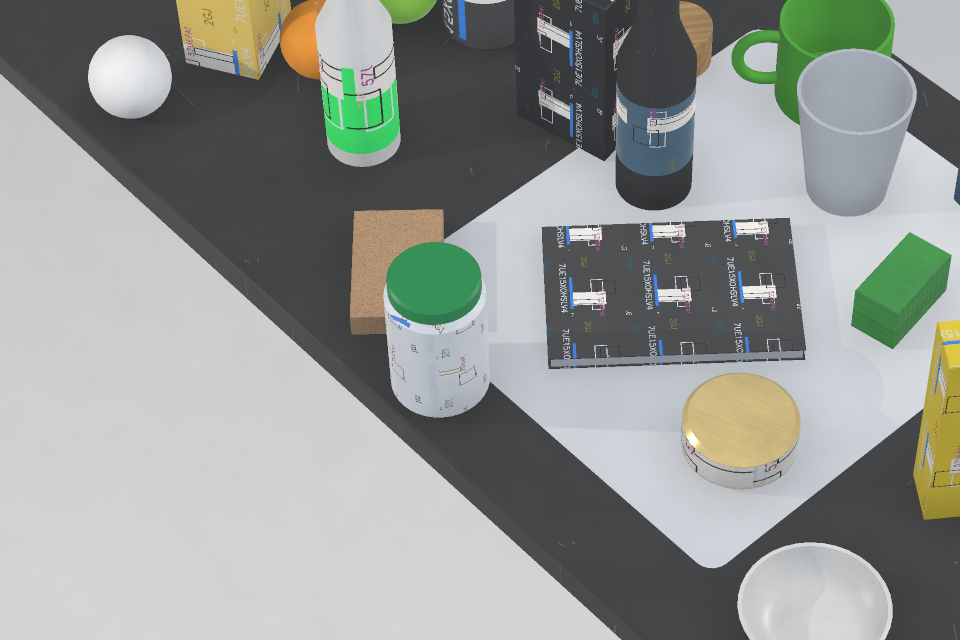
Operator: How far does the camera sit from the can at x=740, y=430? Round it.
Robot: 1.9m
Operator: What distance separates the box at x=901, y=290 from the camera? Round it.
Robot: 2.0m
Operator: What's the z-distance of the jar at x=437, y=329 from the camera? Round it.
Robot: 1.9m
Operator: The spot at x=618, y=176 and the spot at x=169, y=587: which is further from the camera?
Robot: The spot at x=169, y=587
